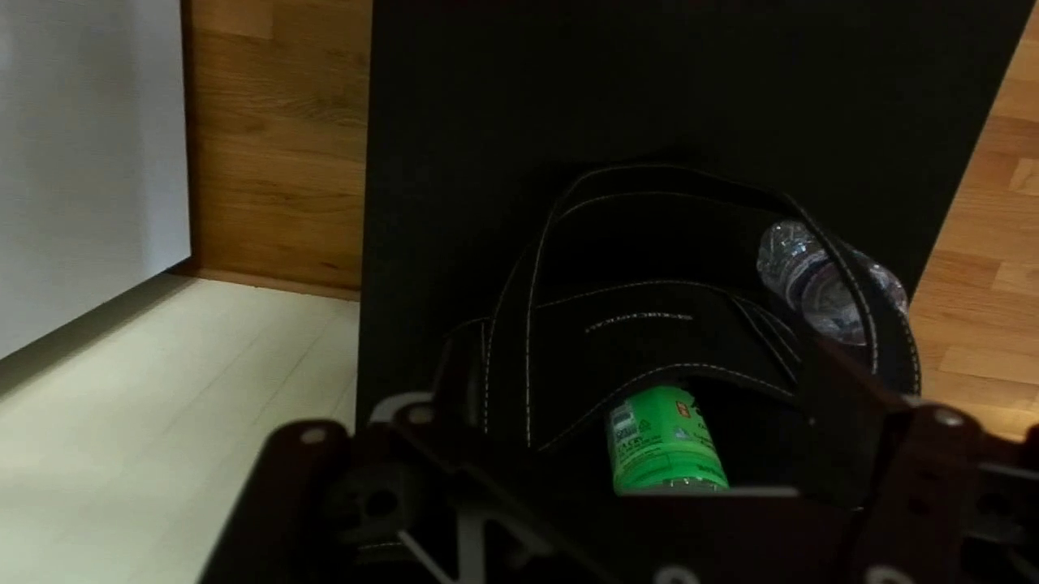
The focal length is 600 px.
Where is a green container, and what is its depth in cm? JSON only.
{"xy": [661, 438], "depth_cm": 35.7}
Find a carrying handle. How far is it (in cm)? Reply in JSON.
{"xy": [674, 179], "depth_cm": 52.4}
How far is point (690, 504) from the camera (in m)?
0.094
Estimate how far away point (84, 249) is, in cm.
77.4
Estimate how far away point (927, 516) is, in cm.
8.3
